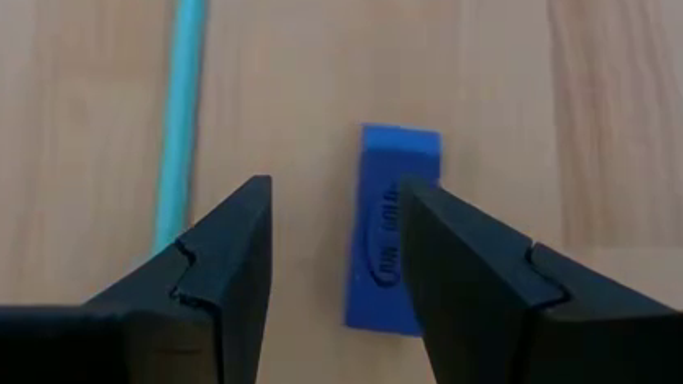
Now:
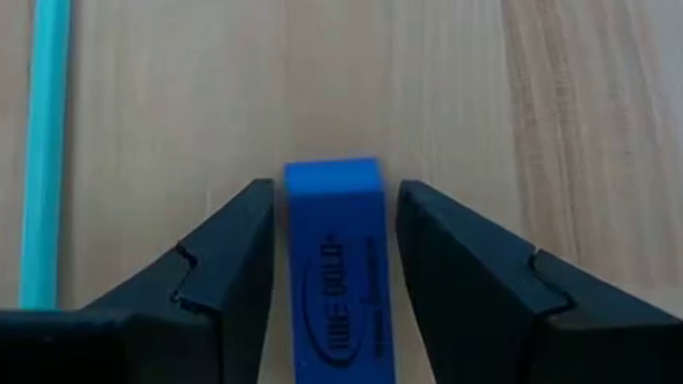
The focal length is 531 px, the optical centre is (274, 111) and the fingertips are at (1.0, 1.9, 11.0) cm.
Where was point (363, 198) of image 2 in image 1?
[424, 159]
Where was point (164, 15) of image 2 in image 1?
[275, 5]
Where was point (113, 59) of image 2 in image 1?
[233, 38]
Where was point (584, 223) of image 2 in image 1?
[610, 190]
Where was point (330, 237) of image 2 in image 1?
[393, 185]
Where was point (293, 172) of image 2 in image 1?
[368, 131]
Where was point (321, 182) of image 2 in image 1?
[390, 141]
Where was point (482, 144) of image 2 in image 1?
[528, 121]
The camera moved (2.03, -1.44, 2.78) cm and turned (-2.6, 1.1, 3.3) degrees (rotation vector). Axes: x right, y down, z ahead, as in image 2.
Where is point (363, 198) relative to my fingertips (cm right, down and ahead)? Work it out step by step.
In image 1: (424, 159)
Lens distortion: small
With the camera's turn undone = (424, 159) rotated by (2.6, -1.1, -3.3) degrees = (414, 126)
Disparity in y = 126 − 198 = -72 px
Pixels from centre = 126 − 111 = 15 px
Depth = (focal length × move down − pixels from centre × move ahead) ÷ disparity = (531 × (-1.44) − 15 × 2.78) ÷ (-72) = (-764.64 − 41.7) ÷ (-72) = -806.34 ÷ (-72) = 11.2 cm
Right of the camera = (x − centre x) × depth ÷ focal length = (363 − 274) × 11.2 ÷ 531 = 1.9 cm
Down from the camera = (y − centre y) × depth ÷ focal length = (198 − 111) × 11.2 ÷ 531 = 1.8 cm
From the fingertips = (right, down, depth) − fingertips = (1.9, 1.8, 11.2) − (1.0, 1.9, 11.0) = (0.9, -0.1, 0.2) cm
Between the fingers? yes
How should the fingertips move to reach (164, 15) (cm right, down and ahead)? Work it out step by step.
In image 1: (275, 5)
Lens distortion: small
With the camera's turn undone = (275, 5) rotated by (2.6, -1.1, -3.3) degrees = (258, -20)
Disparity in x = 258 − 164 = 94 px
Pixels from centre = 258 − 274 = -16 px
Depth = (focal length × move right − pixels from centre × move ahead) ÷ disparity = (531 × 2.03 − (-16) × 2.78) ÷ 94 = (1077.93 − (-44.48)) ÷ 94 = 1122.41 ÷ 94 = 11.9 cm
Right of the camera = (x − centre x) × depth ÷ focal length = (164 − 274) × 11.9 ÷ 531 = -2.5 cm
Down from the camera = (y − centre y) × depth ÷ focal length = (15 − 111) × 11.9 ÷ 531 = -2.2 cm
From the fingertips = (right, down, depth) − fingertips = (-2.5, -2.2, 11.9) − (1.0, 1.9, 11.0) = (-3.5, -4.1, 0.9) cm
Between the fingers? no
